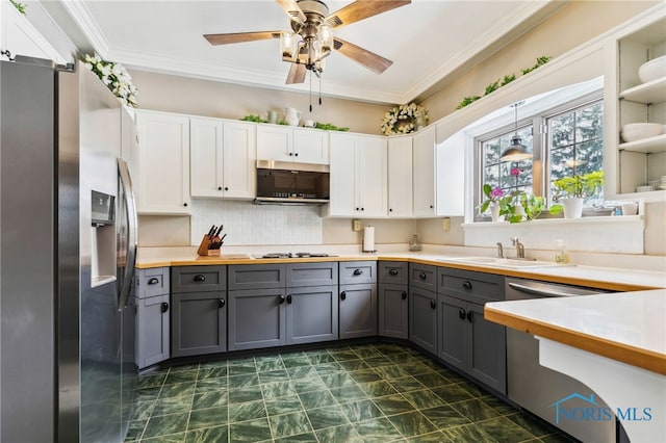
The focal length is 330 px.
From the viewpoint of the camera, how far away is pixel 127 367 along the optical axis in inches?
67.8

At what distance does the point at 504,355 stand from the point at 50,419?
225cm

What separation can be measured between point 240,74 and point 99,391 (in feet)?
10.1

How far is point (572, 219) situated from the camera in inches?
89.4

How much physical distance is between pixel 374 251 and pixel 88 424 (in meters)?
2.99

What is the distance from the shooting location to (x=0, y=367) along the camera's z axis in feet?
3.48

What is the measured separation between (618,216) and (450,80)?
2208mm

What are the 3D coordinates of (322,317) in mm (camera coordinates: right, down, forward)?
(-103, 905, 3088)

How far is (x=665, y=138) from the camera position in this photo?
5.17ft

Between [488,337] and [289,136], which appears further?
[289,136]

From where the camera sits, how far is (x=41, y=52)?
1700 mm

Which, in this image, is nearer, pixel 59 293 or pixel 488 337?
pixel 59 293

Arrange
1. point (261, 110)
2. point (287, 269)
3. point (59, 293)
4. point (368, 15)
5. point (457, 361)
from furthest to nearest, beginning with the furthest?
point (261, 110), point (287, 269), point (457, 361), point (368, 15), point (59, 293)

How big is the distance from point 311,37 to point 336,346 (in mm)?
2618

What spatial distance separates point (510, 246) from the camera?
2.81m

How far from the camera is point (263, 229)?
3574 mm

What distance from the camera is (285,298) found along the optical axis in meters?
2.97

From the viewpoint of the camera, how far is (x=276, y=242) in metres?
3.61

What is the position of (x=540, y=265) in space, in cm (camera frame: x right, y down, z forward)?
(142, 30, 225)

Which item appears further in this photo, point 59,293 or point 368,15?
point 368,15

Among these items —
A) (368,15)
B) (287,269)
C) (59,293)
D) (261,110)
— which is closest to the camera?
(59,293)

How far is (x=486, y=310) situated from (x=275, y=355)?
249cm

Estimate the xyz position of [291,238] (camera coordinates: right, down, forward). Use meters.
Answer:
(-0.46, 0.19, 3.68)
